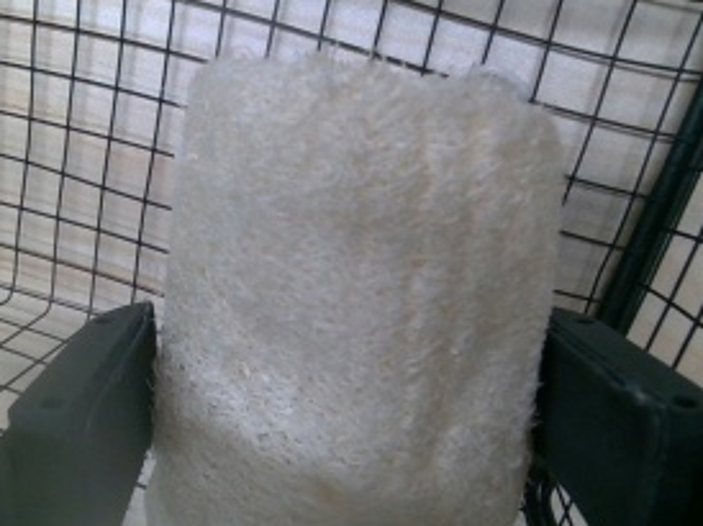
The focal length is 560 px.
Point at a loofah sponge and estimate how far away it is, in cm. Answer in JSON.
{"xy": [368, 209], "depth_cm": 6.7}
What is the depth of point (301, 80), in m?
0.067
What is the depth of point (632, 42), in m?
0.118
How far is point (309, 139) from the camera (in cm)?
6.7
